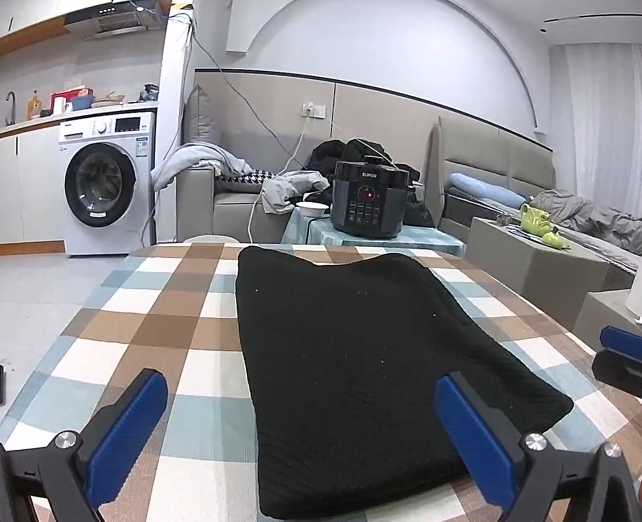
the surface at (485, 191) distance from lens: 275 centimeters
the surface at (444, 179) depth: 307 centimeters
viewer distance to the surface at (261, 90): 238 centimeters
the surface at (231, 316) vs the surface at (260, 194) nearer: the surface at (231, 316)
